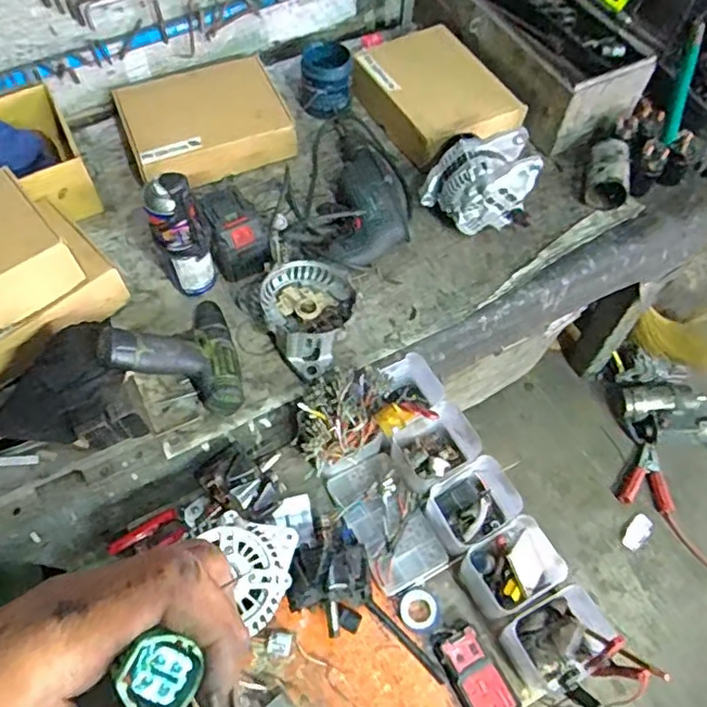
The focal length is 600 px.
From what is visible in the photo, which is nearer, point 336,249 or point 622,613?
point 336,249

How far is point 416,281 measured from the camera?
38.49 inches

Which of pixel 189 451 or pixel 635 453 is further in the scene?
pixel 635 453

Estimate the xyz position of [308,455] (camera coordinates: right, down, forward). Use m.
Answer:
(-0.058, 0.132, 0.780)

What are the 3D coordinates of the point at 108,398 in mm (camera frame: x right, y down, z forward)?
(-304, 56, 753)

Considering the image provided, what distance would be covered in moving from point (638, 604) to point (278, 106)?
1.24 metres

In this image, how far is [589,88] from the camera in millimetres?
1025

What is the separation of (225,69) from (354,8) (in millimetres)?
325

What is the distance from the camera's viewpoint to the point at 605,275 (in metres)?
1.05

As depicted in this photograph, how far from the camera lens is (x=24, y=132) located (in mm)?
999

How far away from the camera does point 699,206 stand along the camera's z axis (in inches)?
42.66

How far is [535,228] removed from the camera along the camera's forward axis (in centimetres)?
103.7

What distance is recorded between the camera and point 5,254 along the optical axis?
31.07 inches

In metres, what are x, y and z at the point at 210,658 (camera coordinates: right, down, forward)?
(-0.043, 0.093, 0.184)

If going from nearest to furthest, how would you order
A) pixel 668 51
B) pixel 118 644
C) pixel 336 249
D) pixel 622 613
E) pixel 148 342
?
pixel 118 644, pixel 148 342, pixel 336 249, pixel 668 51, pixel 622 613

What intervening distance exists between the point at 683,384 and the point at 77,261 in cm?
134.3

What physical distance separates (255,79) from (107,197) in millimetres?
339

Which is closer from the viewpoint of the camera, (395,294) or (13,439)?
(13,439)

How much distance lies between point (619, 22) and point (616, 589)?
1.14 m

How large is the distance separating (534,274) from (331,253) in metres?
0.34

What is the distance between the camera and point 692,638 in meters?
1.28

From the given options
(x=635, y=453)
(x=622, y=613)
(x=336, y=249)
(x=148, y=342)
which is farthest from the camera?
(x=635, y=453)

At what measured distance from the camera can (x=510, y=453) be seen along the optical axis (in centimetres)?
146.3
